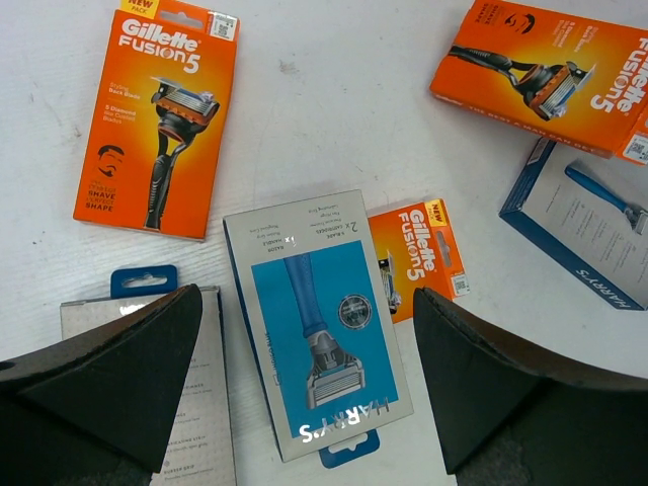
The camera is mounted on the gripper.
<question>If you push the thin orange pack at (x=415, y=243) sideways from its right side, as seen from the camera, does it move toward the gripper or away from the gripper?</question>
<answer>Toward the gripper</answer>
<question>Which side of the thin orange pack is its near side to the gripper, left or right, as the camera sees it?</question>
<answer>Left</answer>
